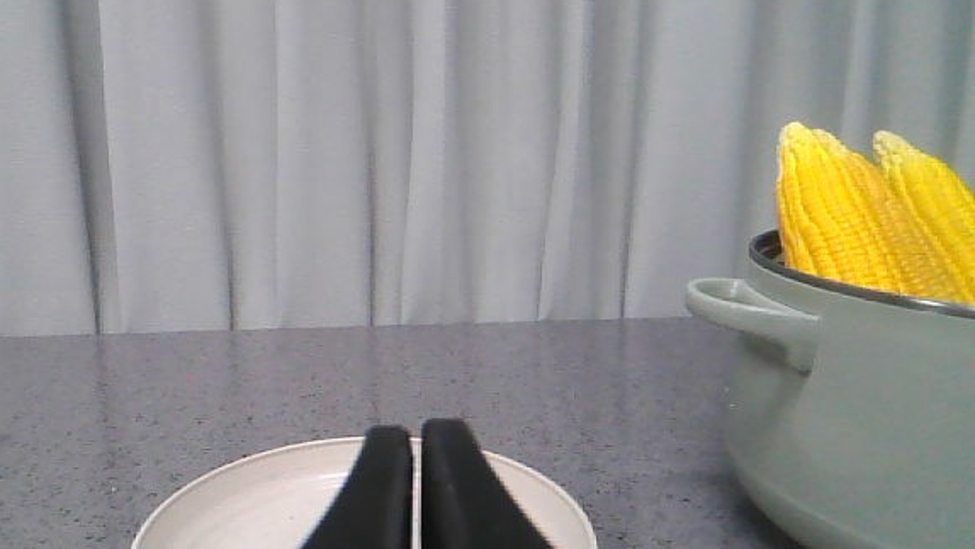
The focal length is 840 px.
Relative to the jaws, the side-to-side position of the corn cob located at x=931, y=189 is 28 cm right.
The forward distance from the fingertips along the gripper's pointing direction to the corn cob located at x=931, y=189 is 33 cm.
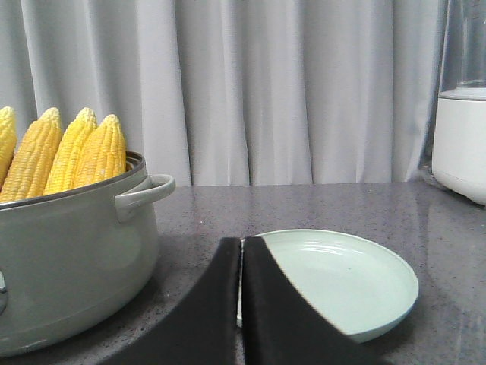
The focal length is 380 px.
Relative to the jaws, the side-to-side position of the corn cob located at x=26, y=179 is 23 cm left.
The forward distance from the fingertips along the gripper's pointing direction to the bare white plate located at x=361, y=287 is 20 cm.
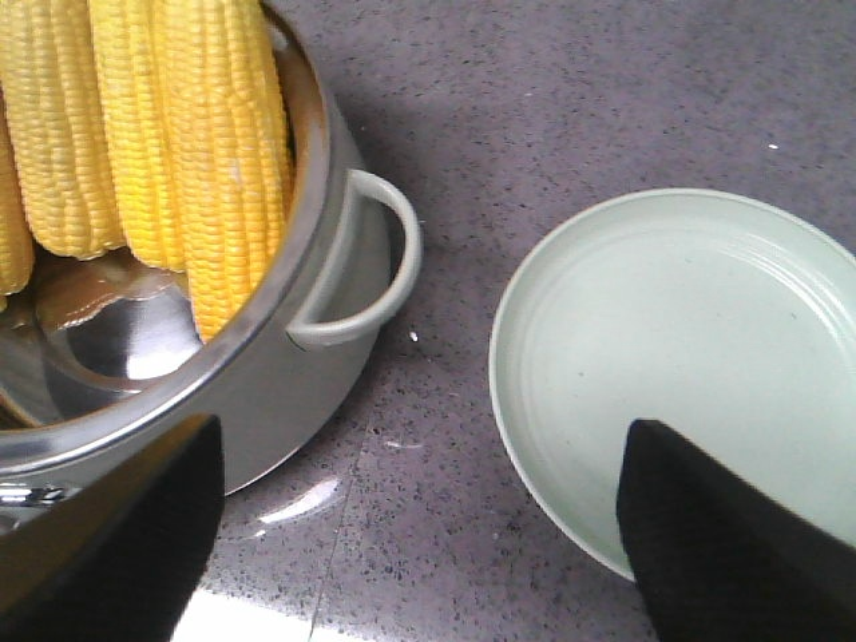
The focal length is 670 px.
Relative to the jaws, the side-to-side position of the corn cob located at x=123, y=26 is 12 cm left.
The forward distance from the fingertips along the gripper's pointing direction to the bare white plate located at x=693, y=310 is 21 cm.
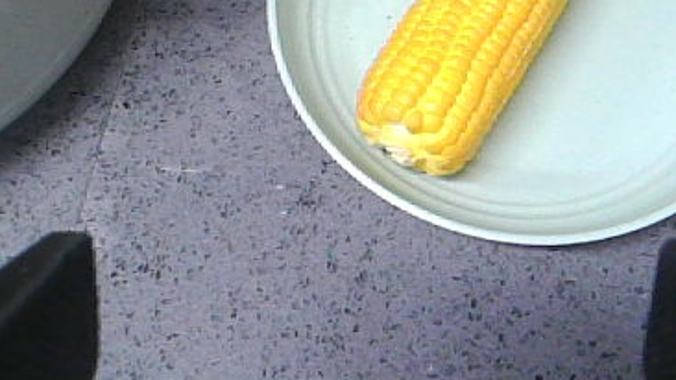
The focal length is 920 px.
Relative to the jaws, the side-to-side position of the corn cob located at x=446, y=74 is 2 cm right.
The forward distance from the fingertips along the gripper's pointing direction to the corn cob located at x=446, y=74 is 19 cm.
